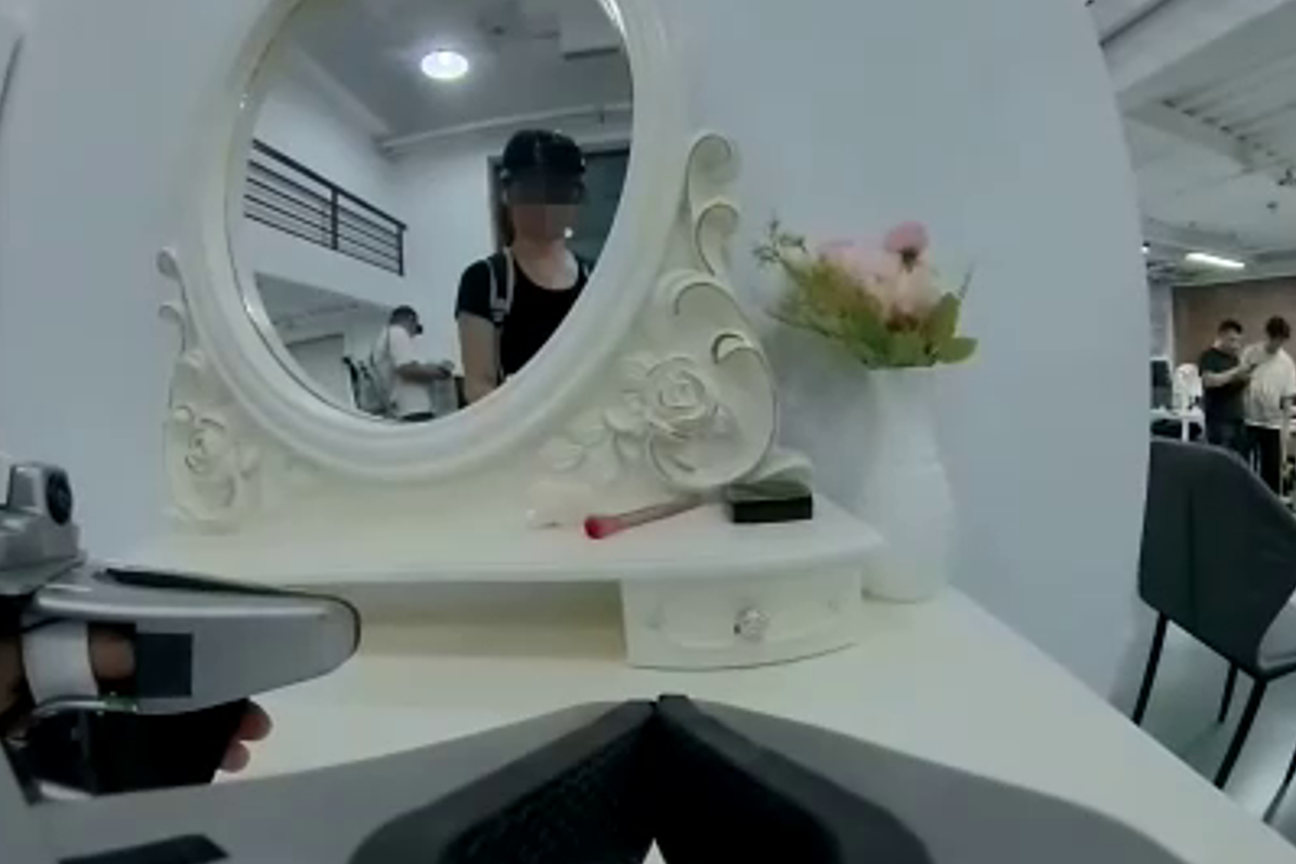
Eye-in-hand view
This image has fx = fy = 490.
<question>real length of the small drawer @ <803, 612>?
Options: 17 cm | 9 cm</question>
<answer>17 cm</answer>
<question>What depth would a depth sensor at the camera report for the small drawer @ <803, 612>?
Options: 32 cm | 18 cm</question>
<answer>32 cm</answer>
